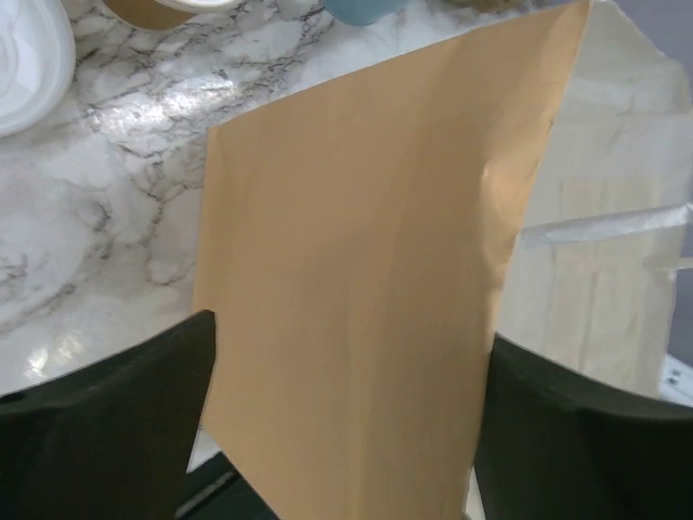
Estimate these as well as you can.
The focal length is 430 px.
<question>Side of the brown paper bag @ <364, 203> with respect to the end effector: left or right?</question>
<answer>It's right for the brown paper bag @ <364, 203>.</answer>
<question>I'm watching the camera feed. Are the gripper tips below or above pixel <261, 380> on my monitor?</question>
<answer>The gripper tips appear above pixel <261, 380> in the picture.</answer>
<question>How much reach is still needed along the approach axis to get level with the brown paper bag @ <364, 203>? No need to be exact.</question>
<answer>Approximately 4cm.</answer>
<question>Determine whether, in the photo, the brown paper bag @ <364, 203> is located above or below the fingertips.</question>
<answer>In the photo, the brown paper bag @ <364, 203> is above the fingertips.</answer>
